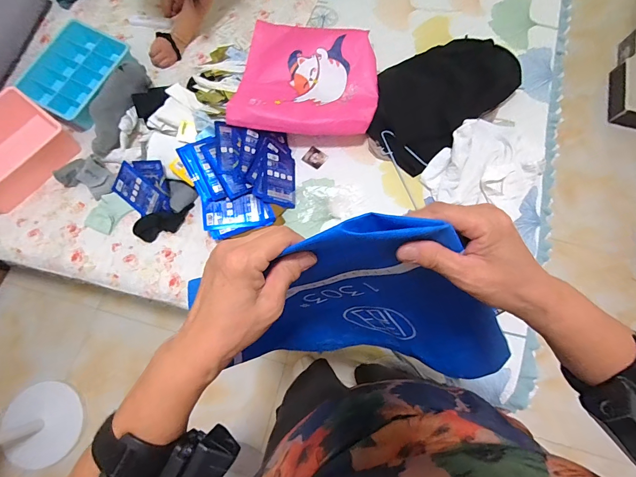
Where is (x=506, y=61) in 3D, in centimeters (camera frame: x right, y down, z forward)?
(60.5, -56.6, 107.0)

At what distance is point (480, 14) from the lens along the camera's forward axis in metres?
1.174

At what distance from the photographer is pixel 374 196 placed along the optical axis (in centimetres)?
101.3

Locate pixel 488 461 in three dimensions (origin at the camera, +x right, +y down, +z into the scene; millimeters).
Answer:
(123, 161, 241)

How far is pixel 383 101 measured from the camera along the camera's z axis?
104.1cm

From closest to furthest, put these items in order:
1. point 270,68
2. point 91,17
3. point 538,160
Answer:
point 538,160 < point 270,68 < point 91,17

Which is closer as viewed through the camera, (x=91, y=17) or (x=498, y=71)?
(x=498, y=71)

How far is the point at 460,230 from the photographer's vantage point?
0.269m

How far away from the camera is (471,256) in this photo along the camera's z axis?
10.76 inches

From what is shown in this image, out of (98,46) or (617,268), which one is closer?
(98,46)

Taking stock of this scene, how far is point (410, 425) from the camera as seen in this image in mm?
327

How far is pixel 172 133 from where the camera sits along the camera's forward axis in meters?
0.952

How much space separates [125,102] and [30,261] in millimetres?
542

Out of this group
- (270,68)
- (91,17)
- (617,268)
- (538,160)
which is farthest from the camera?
(617,268)

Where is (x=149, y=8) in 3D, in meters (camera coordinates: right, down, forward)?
(-0.600, -0.821, 1.192)

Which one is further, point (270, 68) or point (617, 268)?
point (617, 268)

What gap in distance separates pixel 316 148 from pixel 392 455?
0.886 meters

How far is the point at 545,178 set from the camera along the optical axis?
1018mm

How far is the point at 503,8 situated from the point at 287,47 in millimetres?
773

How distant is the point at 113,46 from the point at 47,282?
0.955 m

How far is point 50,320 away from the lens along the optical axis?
1.352 meters

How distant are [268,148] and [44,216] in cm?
68.8

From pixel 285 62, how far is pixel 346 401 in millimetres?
1009
